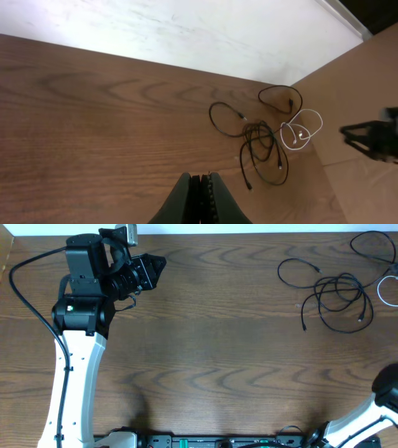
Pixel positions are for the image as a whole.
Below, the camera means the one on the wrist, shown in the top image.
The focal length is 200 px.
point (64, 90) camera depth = 41 cm
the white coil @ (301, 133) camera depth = 93 cm
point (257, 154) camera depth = 68 cm
